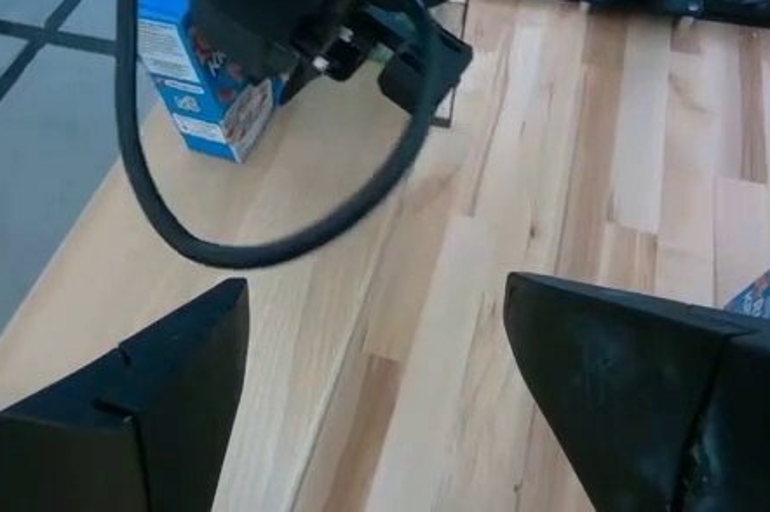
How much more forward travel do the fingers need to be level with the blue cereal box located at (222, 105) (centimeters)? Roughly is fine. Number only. 25
